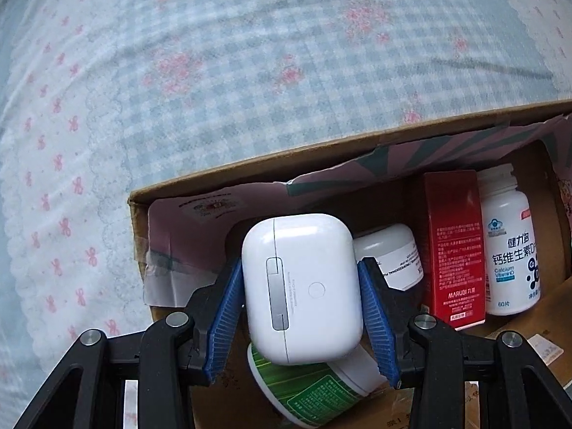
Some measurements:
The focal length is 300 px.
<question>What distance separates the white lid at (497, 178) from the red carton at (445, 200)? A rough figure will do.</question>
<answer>5 cm</answer>
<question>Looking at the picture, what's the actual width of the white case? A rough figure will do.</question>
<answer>4 cm</answer>
